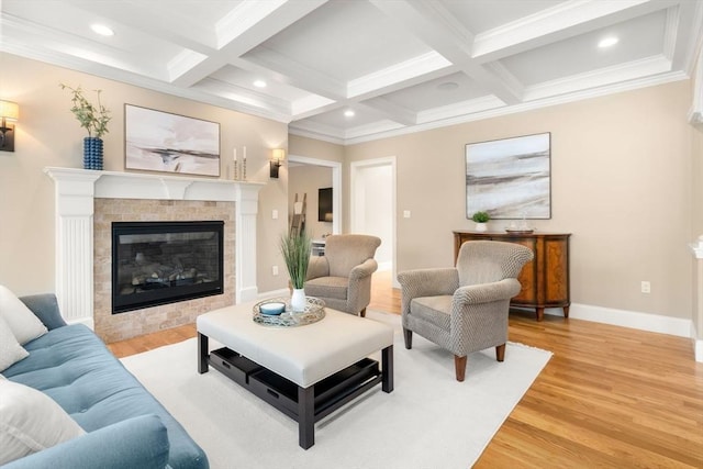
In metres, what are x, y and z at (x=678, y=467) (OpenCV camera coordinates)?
(1.49, 1.06, 1.58)

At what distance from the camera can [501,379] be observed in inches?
94.7

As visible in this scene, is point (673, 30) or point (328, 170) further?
point (328, 170)

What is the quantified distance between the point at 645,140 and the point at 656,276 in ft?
4.39

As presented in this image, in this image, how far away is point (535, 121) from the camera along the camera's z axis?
4.05 metres

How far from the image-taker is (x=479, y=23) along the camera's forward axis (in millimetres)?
2621

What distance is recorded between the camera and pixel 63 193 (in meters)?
2.86

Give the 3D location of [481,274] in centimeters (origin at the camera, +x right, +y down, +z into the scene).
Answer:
(110, 33, 292)

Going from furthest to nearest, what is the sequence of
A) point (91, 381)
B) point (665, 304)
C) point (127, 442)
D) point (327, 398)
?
point (665, 304) > point (327, 398) > point (91, 381) > point (127, 442)

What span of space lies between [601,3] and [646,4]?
245mm

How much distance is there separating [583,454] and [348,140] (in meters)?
5.17

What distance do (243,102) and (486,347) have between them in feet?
11.9

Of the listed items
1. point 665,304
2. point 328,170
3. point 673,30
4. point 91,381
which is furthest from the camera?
point 328,170

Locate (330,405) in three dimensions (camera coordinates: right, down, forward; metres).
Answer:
(-0.11, 0.92, 1.85)

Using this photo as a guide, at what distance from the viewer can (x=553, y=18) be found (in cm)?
247

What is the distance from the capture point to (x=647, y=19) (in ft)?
8.39

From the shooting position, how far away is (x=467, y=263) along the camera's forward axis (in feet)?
10.1

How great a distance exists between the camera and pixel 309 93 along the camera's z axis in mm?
4219

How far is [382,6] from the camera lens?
219 cm

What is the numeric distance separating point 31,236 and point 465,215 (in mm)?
4524

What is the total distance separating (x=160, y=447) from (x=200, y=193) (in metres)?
3.36

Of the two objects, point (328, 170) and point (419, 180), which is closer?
point (419, 180)

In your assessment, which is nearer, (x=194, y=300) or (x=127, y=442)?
(x=127, y=442)
